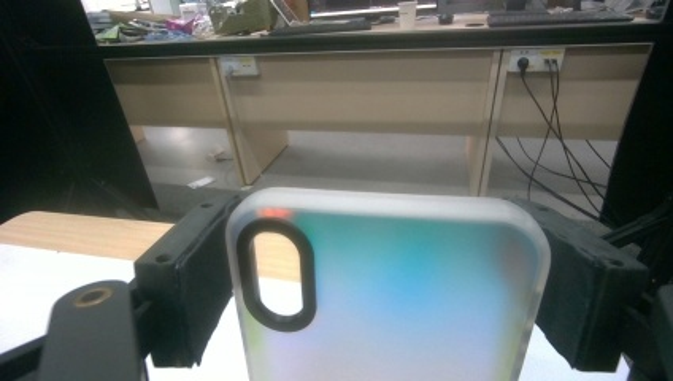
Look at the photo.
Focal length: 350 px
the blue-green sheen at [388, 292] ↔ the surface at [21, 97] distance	156.6 cm.
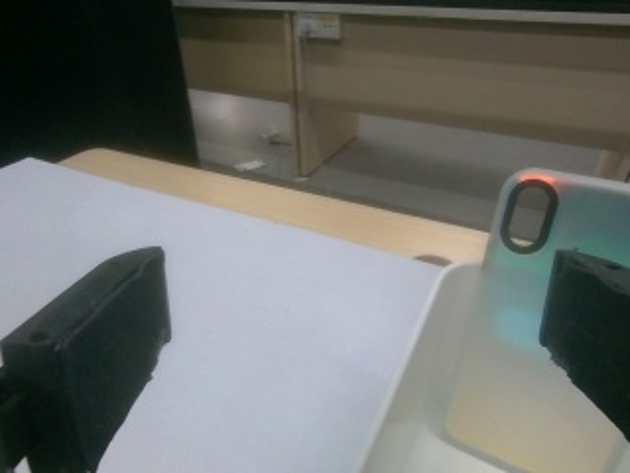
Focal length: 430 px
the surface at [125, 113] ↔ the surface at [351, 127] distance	112.9 cm.
